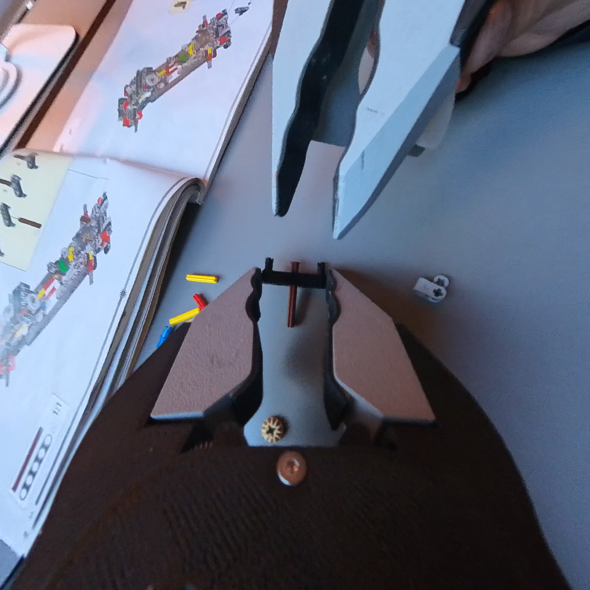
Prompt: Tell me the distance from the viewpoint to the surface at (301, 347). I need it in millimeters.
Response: 148 mm

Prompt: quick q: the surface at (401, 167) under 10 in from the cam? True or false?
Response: true

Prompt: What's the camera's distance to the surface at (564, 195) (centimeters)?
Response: 13.5 cm

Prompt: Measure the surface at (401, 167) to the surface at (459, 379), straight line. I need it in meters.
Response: 0.132 m

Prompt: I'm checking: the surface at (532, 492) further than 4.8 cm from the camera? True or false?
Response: true

